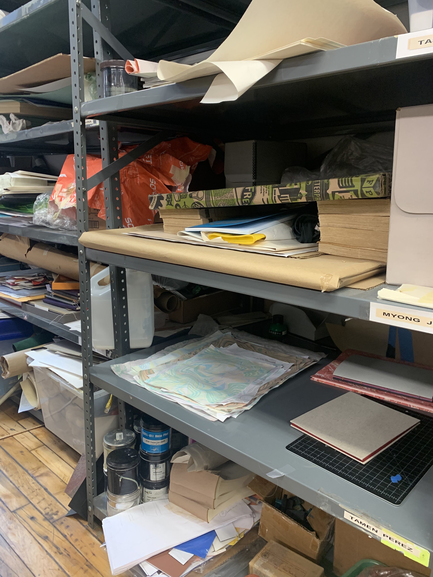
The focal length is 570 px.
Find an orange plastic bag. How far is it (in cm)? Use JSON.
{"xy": [134, 179], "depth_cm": 183.0}
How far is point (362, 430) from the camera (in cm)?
134.1
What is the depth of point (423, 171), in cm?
107.6
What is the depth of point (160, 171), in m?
1.842
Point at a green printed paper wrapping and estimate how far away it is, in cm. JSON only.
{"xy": [279, 193], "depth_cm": 128.7}
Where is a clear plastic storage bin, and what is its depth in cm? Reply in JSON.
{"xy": [71, 410], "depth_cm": 215.4}
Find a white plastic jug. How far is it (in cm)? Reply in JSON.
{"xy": [134, 309], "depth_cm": 187.1}
